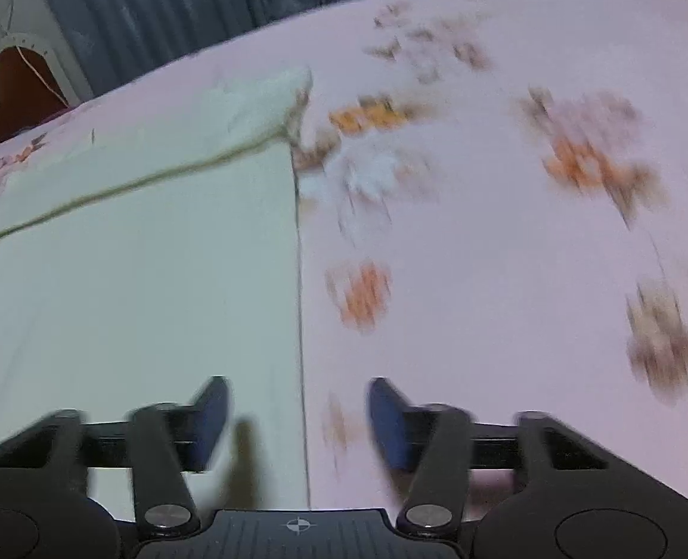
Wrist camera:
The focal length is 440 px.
Prompt: Where in the image can you see the pink sheet?
Response: (508, 256)

Prompt: depth from camera for the spot at pixel (445, 347)
Roughly is fine.
Response: 20 cm

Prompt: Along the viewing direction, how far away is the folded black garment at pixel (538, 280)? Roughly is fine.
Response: There isn't a folded black garment in this view.

